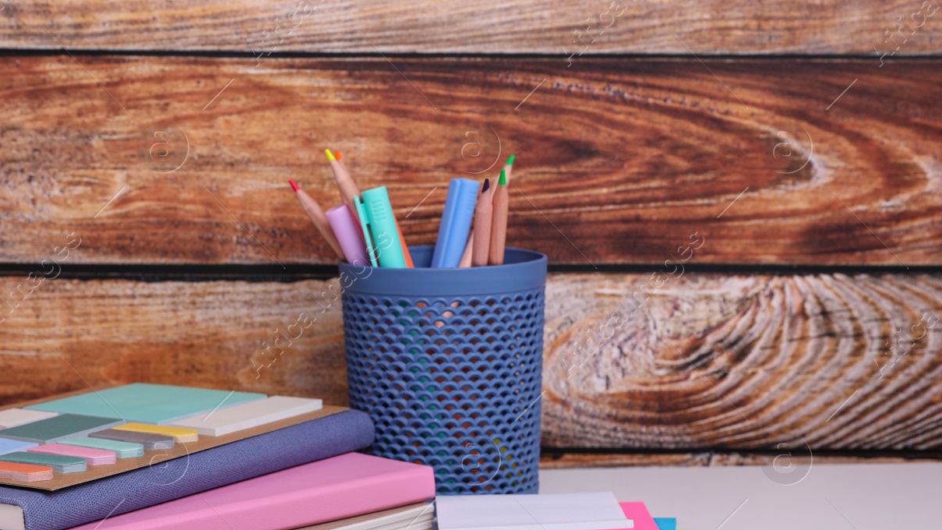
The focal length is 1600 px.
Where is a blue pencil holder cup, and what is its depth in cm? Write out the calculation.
Position in the image: (449, 368)
Edge pixels: (410, 251), (499, 492)
Span in the image = sqrt((499 - 410)**2 + (492 - 251)**2) = 257 px
Actual span ~ 10.1 cm
Distance = focal length * actual span / span in the image = 1600 * 10.1 / 257 = 62.9 cm
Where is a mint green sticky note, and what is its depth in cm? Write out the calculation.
Position in the image: (147, 403)
Edge pixels: (29, 405), (264, 398)
Span in the image = sqrt((264 - 29)**2 + (405 - 398)**2) = 235 px
Actual span ~ 9.2 cm
Distance = focal length * actual span / span in the image = 1600 * 9.2 / 235 = 62.6 cm
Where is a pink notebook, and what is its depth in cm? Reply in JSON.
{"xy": [191, 517], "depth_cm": 53.3}
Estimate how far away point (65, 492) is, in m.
0.52
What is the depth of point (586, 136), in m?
0.71
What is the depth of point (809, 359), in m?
0.72
